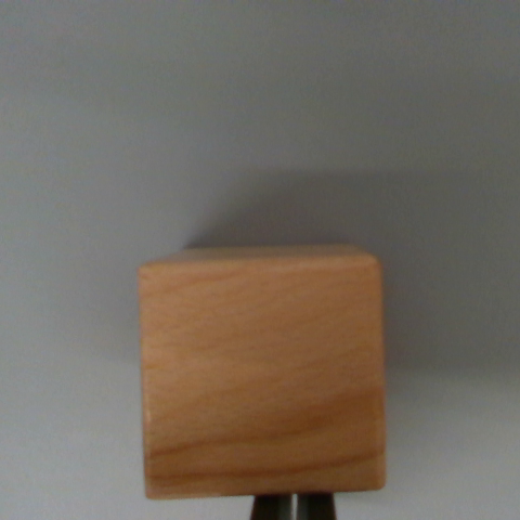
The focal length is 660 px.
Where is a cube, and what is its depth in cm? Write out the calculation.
Pixel: (262, 338)
Edges: (142, 374), (383, 367)
Apparent span = sqrt((383 - 142)^2 + (374 - 367)^2) = 241 px
True span: about 4.1 cm
Depth = focal length * true span / apparent span = 660 * 4.1 / 241 = 11.2 cm
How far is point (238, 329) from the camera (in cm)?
11.2
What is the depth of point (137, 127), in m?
0.15
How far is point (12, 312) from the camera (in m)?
0.16
